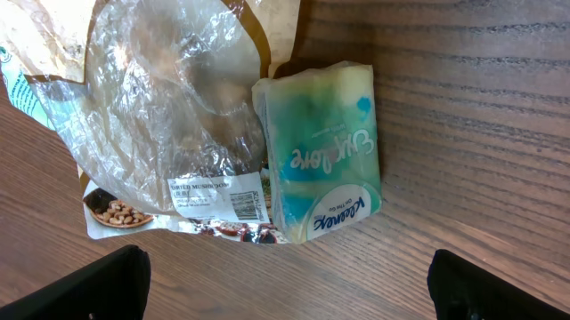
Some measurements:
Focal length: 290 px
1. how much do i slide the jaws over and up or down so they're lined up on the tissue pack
1.8 centimeters right and 2.1 centimeters up should do it.
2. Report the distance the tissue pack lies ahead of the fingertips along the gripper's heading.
Estimated 4.1 centimeters.
